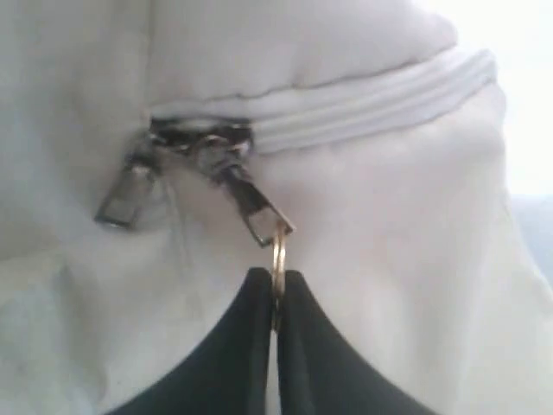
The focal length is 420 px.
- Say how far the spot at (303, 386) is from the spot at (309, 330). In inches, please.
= 0.7
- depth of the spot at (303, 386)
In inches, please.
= 2.6
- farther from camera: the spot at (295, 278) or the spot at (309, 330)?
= spot at (295, 278)
